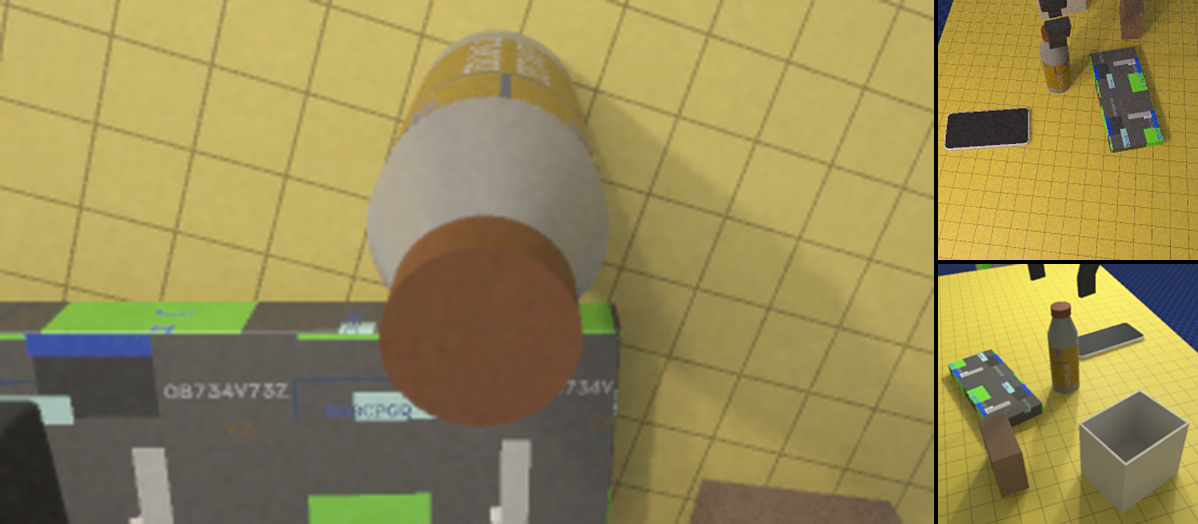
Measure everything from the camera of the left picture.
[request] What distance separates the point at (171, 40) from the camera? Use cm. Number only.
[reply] 26.3
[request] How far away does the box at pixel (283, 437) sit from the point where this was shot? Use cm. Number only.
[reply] 29.1
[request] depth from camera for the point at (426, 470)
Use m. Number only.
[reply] 0.294
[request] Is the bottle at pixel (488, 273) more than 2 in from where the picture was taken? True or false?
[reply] True
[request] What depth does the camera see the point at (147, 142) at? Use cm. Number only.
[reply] 27.6
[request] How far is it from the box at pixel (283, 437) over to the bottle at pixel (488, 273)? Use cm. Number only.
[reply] 17.9
